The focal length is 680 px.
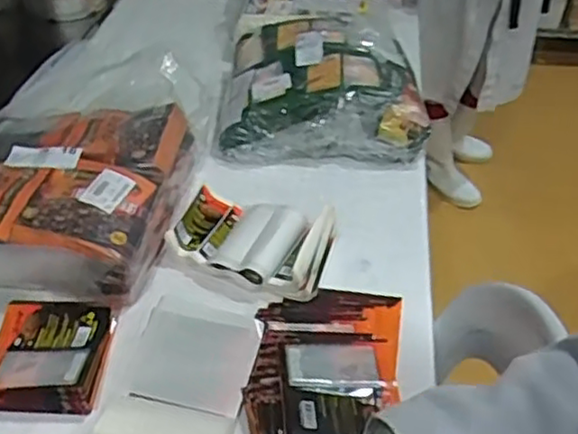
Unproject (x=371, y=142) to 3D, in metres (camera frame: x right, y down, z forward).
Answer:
(0.144, -0.130, 1.188)

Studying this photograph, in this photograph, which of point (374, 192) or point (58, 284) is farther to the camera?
point (374, 192)

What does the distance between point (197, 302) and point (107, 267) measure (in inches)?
4.94

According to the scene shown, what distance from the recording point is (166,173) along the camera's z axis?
103.6 cm

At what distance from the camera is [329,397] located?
31.29 inches

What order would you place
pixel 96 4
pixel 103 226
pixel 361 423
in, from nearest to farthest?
1. pixel 361 423
2. pixel 103 226
3. pixel 96 4

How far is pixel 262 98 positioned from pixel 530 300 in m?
0.585

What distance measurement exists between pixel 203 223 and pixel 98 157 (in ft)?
0.609

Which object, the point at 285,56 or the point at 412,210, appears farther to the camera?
the point at 285,56

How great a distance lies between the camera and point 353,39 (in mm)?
1301

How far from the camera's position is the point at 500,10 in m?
1.629

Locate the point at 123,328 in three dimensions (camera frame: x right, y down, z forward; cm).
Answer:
(-21.7, 14.6, 88.9)

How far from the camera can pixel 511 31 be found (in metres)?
1.701

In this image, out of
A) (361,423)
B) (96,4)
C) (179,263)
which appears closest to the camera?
(361,423)

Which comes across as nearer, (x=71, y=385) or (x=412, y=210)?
(x=71, y=385)

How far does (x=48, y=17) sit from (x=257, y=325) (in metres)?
1.833

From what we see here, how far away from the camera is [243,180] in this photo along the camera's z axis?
3.839 ft

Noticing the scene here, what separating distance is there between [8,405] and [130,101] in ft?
1.932

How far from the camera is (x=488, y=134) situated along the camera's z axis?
7.573 feet

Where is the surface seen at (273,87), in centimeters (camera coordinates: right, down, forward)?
(-2.7, -23.2, 121.7)

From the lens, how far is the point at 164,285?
37.57 inches

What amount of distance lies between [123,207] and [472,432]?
0.697 meters

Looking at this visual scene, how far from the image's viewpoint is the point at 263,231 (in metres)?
1.047
